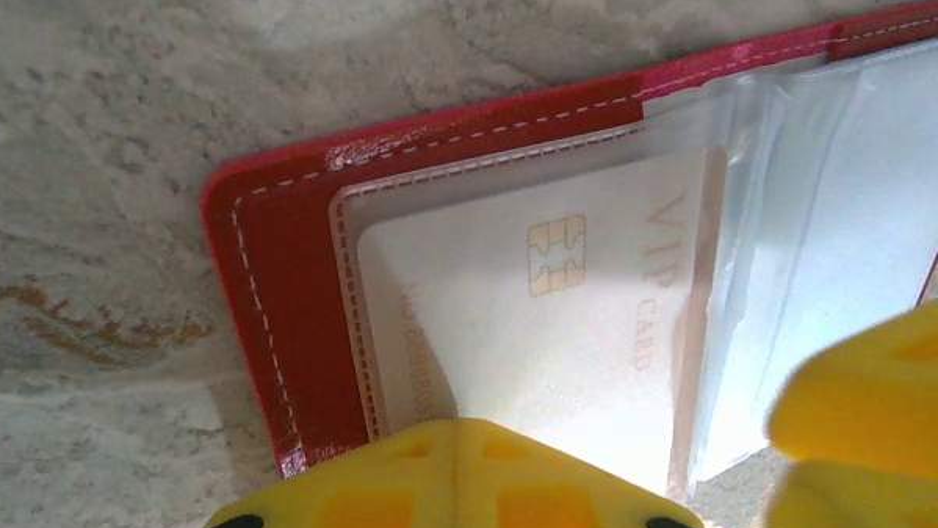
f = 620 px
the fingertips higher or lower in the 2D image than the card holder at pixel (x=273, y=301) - Lower
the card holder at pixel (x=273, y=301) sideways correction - Left 2.2 centimeters
